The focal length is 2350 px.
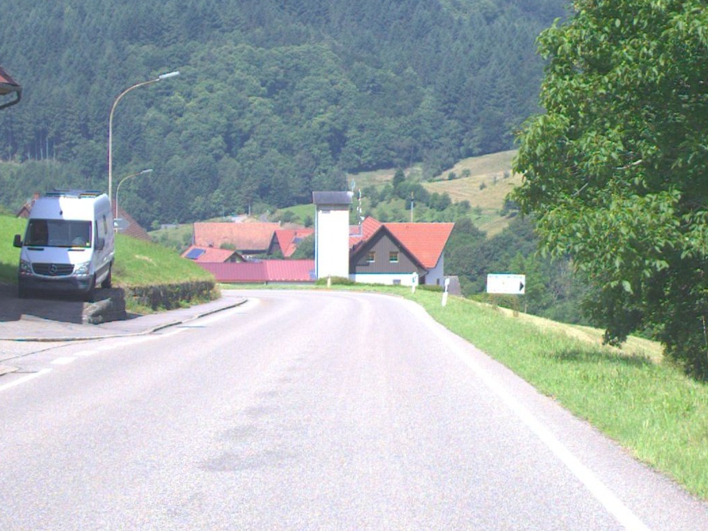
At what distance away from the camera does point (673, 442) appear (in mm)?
18571

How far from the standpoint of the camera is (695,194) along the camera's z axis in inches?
1292

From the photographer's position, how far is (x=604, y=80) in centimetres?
3337

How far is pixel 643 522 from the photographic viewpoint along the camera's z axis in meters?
13.7

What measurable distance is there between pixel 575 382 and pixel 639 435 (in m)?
8.35

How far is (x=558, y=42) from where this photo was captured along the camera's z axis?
110 ft

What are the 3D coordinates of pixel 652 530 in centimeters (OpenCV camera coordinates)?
(170, 150, 1334)

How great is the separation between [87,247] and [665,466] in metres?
44.6

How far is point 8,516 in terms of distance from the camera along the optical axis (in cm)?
1400

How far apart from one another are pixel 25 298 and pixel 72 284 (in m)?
1.91

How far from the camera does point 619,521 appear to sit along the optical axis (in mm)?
13815

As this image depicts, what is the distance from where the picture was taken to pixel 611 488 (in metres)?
15.7

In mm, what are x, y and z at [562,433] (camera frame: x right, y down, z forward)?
(1846, 1480, 20736)

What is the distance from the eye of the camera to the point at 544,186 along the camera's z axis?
33.3 m

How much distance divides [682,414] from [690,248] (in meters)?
16.5

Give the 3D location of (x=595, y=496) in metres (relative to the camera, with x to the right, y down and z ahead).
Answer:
(1.57, 1.49, 15.23)
